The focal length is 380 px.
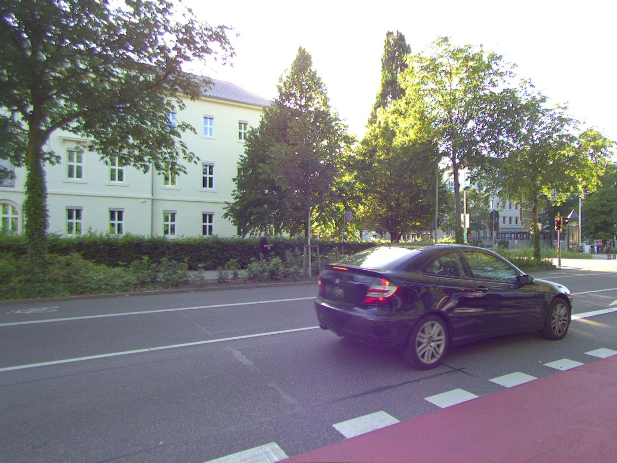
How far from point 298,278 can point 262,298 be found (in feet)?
17.0

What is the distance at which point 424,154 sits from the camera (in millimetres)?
18951

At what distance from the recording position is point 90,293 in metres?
10.6

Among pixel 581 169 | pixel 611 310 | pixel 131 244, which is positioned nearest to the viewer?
pixel 611 310

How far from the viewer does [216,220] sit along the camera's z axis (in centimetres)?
3353

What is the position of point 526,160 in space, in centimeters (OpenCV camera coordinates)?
(1181, -369, 1988)

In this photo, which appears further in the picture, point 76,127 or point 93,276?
point 76,127

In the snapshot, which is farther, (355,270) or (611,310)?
(611,310)

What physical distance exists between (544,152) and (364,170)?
1046 centimetres

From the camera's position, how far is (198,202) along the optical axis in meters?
32.9

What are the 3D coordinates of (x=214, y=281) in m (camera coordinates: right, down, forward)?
(-3.01, 1.57, 12.45)

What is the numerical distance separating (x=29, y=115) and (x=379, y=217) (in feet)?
73.7

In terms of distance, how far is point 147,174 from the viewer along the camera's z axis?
3084cm

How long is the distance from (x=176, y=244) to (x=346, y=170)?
1176 cm

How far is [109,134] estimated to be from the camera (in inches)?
485

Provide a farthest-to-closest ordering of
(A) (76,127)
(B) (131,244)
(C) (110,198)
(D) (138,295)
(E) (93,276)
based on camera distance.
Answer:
(C) (110,198) → (B) (131,244) → (A) (76,127) → (E) (93,276) → (D) (138,295)

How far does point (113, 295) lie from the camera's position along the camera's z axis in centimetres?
1053

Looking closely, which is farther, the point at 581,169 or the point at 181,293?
the point at 581,169

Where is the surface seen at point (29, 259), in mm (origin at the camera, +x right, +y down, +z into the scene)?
(-7580, 748, 10846)

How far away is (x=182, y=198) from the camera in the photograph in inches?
1273

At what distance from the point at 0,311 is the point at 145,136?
543cm

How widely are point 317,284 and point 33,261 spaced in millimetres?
10085

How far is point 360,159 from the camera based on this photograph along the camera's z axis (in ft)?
84.0
